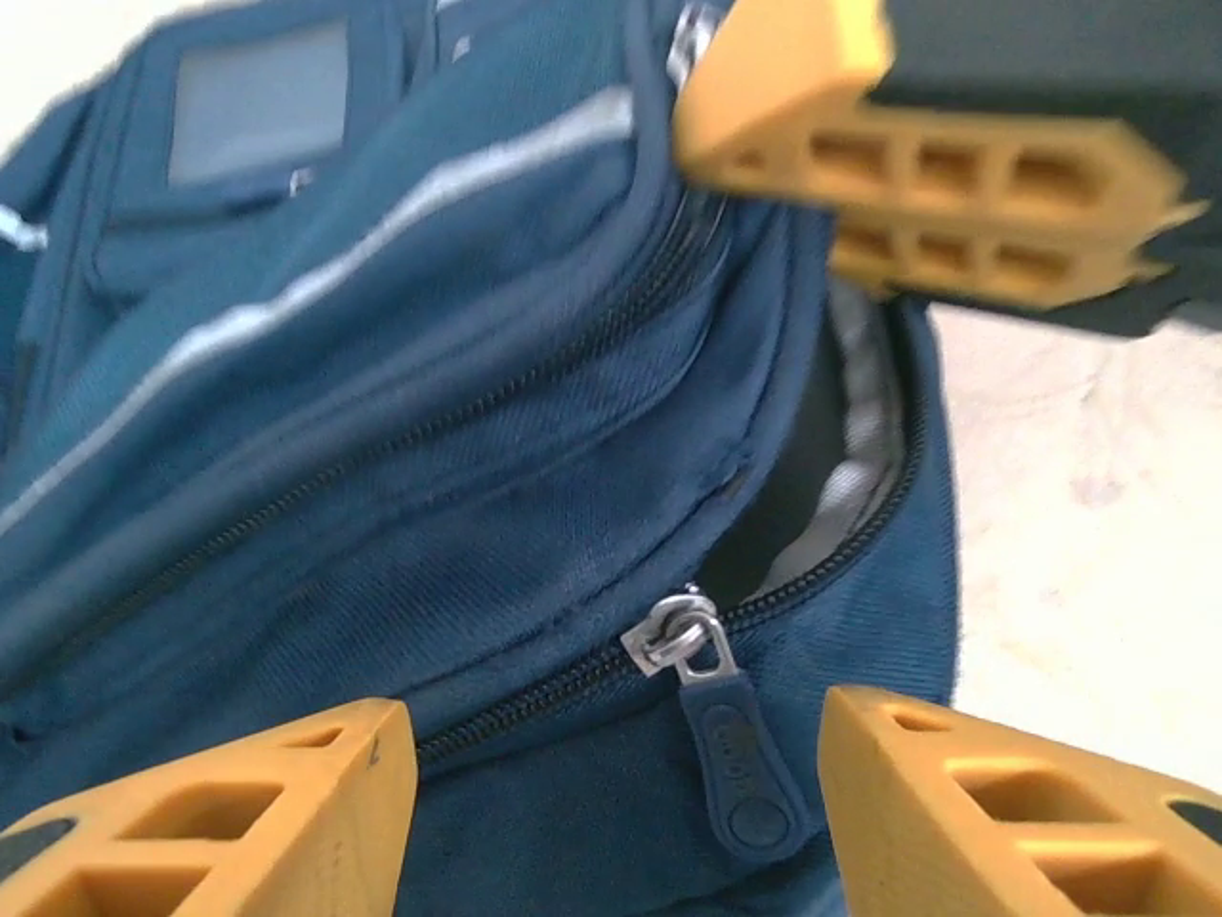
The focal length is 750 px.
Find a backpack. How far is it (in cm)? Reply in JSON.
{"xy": [409, 396], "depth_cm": 10.9}
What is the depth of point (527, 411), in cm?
10.5
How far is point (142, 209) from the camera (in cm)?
27.3
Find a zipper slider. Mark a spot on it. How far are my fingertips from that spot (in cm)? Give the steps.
Where the fingertips would meet: pixel (620, 735), depth ≈ 9.3 cm
Zipper slider: pixel (753, 797), depth ≈ 10.8 cm
Ahead = object depth - fingertip depth = 10.8 - 9.3 = 1.5 cm
Right of the fingertips ≈ 2.0 cm
Down from the fingertips ≈ 1.5 cm
Straight-line distance = √(ahead² + right² + down²) = √(1.5² + 2.0² + 1.5²) = 2.9 cm
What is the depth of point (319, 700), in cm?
12.2
